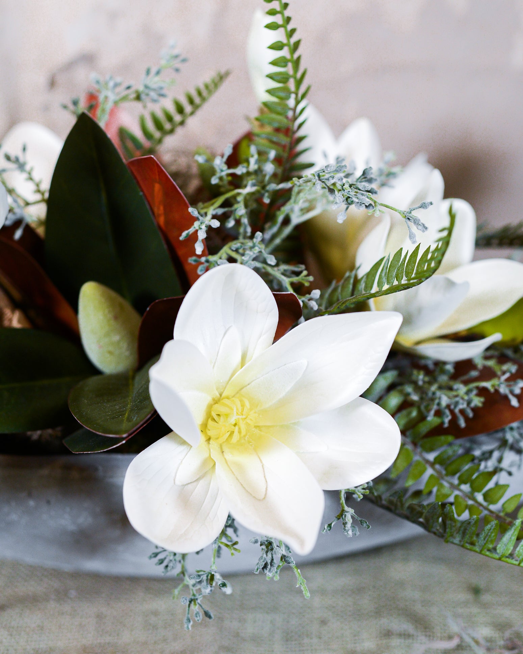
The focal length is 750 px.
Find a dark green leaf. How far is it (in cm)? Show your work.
Position in the image: (102, 224)
Endpoints: (71, 131), (139, 310)
Size in pixels = sqrt((139 - 71)^2 + (310 - 131)^2) = 191 px
Actual size: about 12.0 cm
Depth = focal length * actual size / size in pixels = 750 * 12.0 / 191 = 47.1 cm
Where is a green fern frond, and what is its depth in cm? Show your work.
Position in the image: (387, 275)
Endpoints: (319, 314), (450, 239)
Size in pixels = sqrt((450 - 319)^2 + (314 - 239)^2) = 151 px
Actual size: about 7.9 cm
Depth = focal length * actual size / size in pixels = 750 * 7.9 / 151 = 39.2 cm
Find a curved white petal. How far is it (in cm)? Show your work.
Position in the image: (325, 361)
Endpoints: (229, 396), (400, 323)
Size in pixels = sqrt((400 - 229)^2 + (396 - 323)^2) = 186 px
Actual size: about 9.9 cm
Depth = focal length * actual size / size in pixels = 750 * 9.9 / 186 = 39.9 cm
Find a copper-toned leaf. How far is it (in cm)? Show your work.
Position in the image: (169, 312)
Endpoints: (138, 332), (300, 307)
Size in pixels = sqrt((300 - 138)^2 + (332 - 307)^2) = 164 px
Actual size: about 9.8 cm
Depth = focal length * actual size / size in pixels = 750 * 9.8 / 164 = 44.8 cm
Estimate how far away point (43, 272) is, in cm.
49.5
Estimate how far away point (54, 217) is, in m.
0.464
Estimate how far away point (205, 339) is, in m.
0.390
